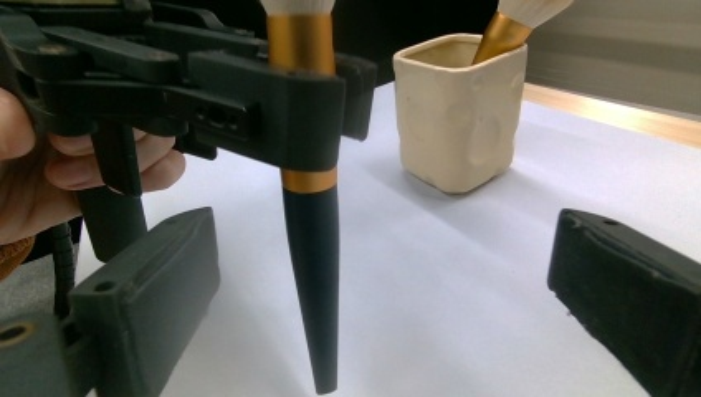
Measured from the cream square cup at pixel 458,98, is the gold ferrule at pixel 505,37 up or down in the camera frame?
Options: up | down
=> up
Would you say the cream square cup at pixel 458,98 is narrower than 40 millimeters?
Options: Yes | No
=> No
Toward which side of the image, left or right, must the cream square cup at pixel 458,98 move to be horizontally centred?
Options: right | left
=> left
